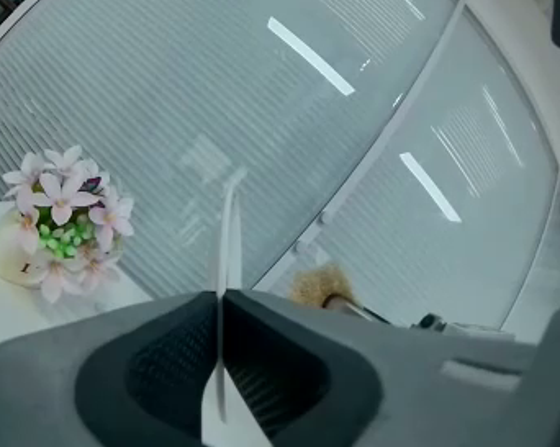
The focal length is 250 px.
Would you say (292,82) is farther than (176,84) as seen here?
Yes

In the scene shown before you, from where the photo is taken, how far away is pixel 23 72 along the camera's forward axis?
14.71 inches

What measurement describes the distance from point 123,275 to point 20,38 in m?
0.798

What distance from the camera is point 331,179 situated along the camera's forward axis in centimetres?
67.0

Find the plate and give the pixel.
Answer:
(226, 246)

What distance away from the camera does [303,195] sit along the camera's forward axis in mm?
653

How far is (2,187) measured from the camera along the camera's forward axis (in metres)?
0.413

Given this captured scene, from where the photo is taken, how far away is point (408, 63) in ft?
2.340

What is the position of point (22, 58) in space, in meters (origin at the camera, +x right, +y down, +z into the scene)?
(-0.732, -0.457, 0.360)

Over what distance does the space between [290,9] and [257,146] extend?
0.454m

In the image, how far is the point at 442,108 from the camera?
764 mm

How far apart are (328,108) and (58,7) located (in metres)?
0.895

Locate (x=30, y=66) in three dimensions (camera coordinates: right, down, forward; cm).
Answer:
(-69.4, -42.5, 37.7)

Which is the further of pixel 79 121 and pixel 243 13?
pixel 243 13

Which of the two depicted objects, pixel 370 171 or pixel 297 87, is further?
pixel 370 171

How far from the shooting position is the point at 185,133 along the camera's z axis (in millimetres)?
548

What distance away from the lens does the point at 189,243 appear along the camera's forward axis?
586 millimetres

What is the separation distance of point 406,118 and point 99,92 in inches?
35.68
